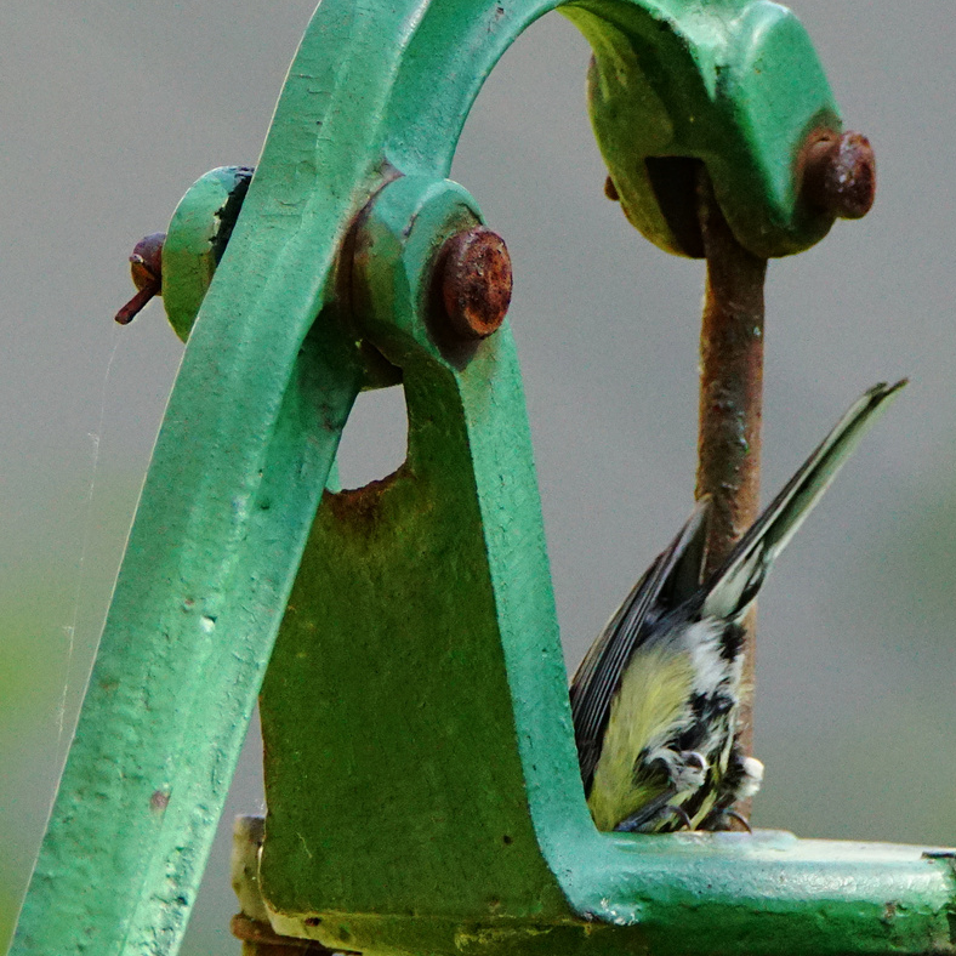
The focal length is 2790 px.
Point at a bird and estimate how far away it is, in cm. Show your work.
Position in the image: (692, 666)
Endpoints: (608, 828), (880, 383)
Size in pixels = √((880 - 608)² + (828 - 383)²) = 522 px
Physical size ≈ 11.5 cm
Depth = focal length × physical size / size in pixels = 2790 × 11.5 / 522 = 61.5 cm
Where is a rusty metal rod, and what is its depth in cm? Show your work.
Position in the image: (728, 405)
Endpoints: (701, 175), (744, 814)
Size in pixels = √((744 - 701)² + (814 - 175)²) = 640 px
Physical size ≈ 13.7 cm
Depth = focal length × physical size / size in pixels = 2790 × 13.7 / 640 = 59.7 cm
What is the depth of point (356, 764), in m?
0.506
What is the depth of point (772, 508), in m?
0.597
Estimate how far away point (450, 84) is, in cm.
49.3
